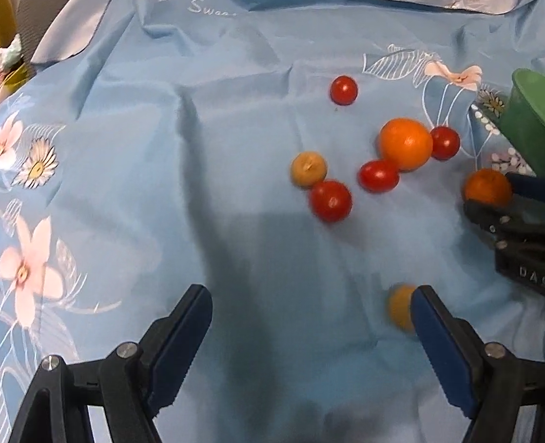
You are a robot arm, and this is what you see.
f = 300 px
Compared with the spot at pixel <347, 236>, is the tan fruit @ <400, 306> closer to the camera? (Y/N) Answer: Y.
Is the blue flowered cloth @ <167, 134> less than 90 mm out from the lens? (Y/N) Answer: N.
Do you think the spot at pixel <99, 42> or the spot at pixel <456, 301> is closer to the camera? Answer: The spot at pixel <456, 301> sits closer.
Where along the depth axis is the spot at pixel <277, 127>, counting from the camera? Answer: 256 mm from the camera.
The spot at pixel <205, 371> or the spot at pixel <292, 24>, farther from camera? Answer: The more distant is the spot at pixel <292, 24>.
